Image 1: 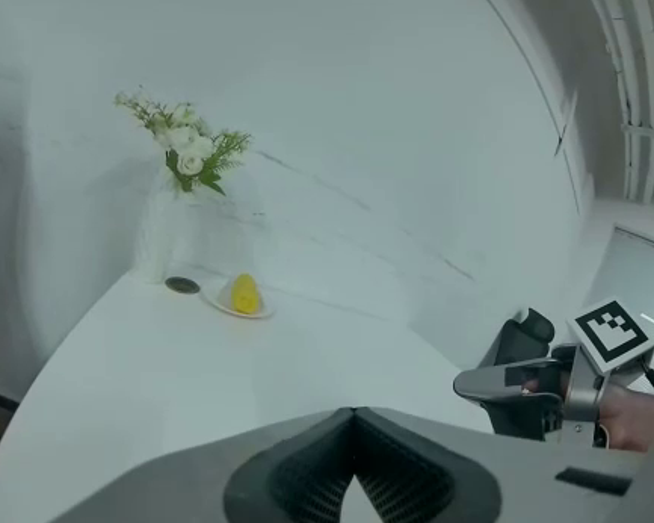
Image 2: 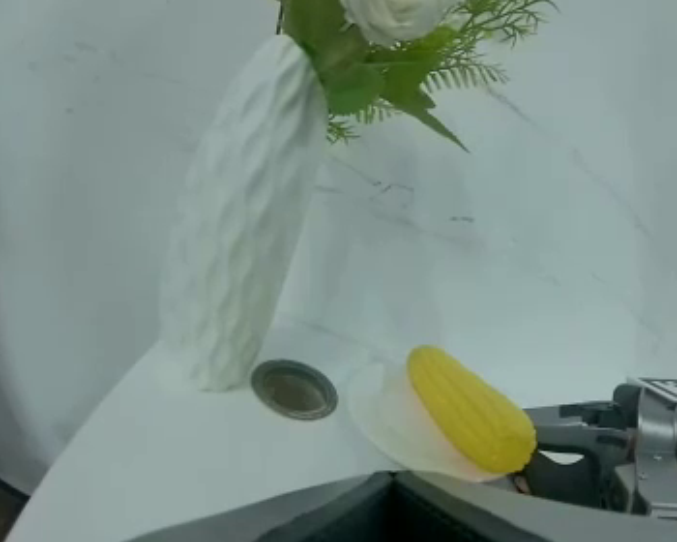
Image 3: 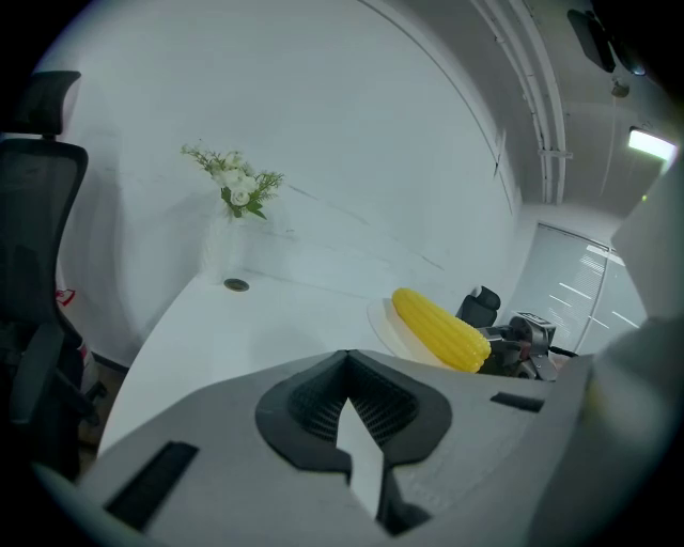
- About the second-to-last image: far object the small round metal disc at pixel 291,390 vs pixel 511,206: pixel 511,206
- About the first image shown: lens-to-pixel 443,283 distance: 35.6 inches
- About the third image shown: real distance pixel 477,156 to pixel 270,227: 56.2 inches
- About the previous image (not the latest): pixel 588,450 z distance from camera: 5.2 inches
